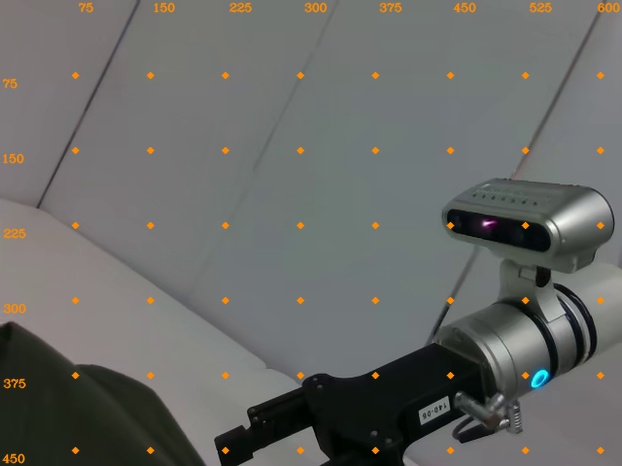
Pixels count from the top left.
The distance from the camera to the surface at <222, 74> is 105 centimetres.
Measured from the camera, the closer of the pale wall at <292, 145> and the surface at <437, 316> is the surface at <437, 316>.
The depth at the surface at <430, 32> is 91 centimetres.
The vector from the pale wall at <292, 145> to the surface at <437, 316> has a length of 37 centimetres.
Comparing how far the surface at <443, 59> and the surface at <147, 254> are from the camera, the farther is the surface at <147, 254>.
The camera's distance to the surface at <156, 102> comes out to 109 centimetres.
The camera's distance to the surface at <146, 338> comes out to 73 centimetres.
